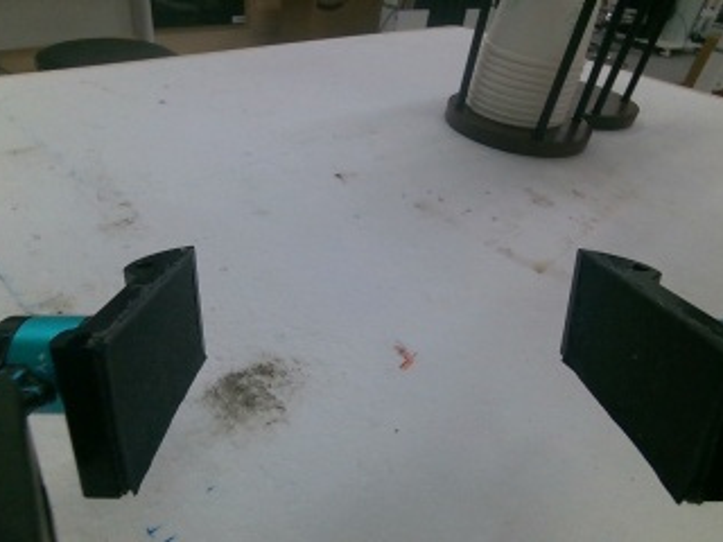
The distance between the lens and the surface at column 276, row 403 is 15 cm.
The distance between the lens and the surface at column 102, row 138 is 28 cm.
The camera's distance to the surface at column 382, row 66 comes out to 49 cm.
From the lens, the surface at column 556, row 35 is about 31 cm away.
Measured from the camera, the farther of the surface at column 502, row 267 and the surface at column 434, row 391 is the surface at column 502, row 267.
The estimated distance from the surface at column 102, row 138 to the surface at column 434, row 391 is 24 cm.
Measured point to point, the surface at column 276, row 403 and the surface at column 556, row 35 are 29 cm apart.
